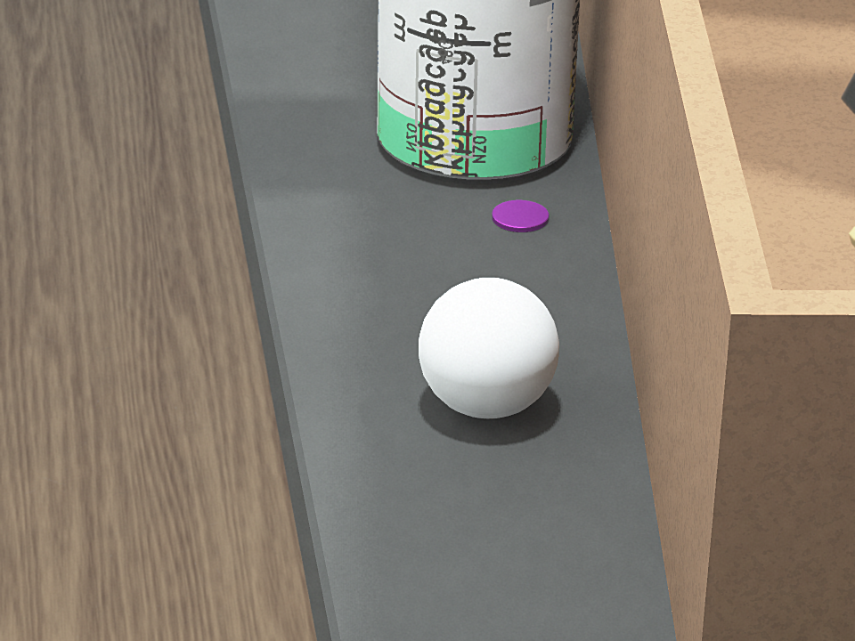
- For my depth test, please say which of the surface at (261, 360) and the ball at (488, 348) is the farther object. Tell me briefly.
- The surface at (261, 360) is the farther one.
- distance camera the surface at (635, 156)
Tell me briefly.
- 77.6 cm.
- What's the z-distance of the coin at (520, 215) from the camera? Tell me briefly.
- About 85.4 cm.
